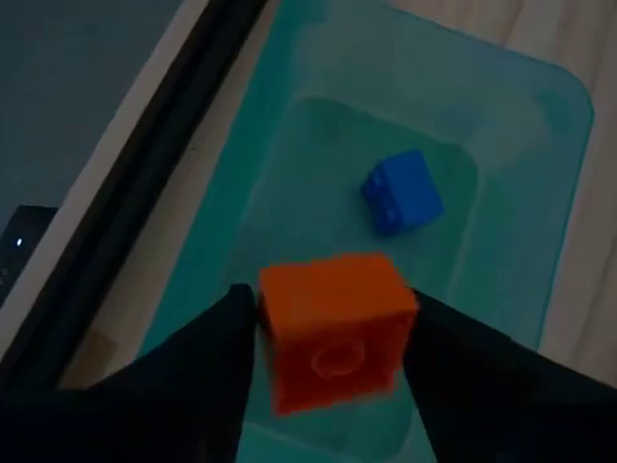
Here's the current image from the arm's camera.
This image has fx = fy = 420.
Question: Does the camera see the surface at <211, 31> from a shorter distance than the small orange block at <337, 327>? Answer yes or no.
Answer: no

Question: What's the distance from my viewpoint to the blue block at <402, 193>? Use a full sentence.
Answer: The distance from the camera to the blue block at <402, 193> is 0.180 metres.

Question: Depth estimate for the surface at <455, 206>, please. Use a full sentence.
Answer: The depth of the surface at <455, 206> is 0.216 metres.

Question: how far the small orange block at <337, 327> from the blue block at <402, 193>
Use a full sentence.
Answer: Measured in 3D, the distance from the small orange block at <337, 327> to the blue block at <402, 193> is 0.109 metres.

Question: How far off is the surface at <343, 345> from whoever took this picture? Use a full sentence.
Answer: The z-distance from the camera to the surface at <343, 345> is 0.086 metres.

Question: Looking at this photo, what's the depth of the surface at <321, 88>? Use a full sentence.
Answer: The camera is separated from the surface at <321, 88> by 0.211 metres.

